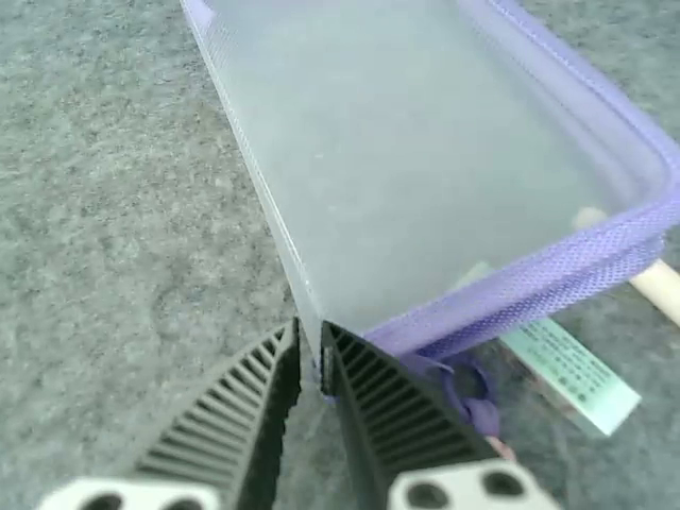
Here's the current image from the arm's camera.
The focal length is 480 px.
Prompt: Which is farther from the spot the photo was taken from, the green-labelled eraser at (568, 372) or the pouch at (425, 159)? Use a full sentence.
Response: Checking the green-labelled eraser at (568, 372) against the pouch at (425, 159), the farther from the camera turns out to be the pouch.

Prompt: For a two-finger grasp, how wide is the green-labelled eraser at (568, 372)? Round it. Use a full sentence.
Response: The true width of the green-labelled eraser at (568, 372) is 2 cm.

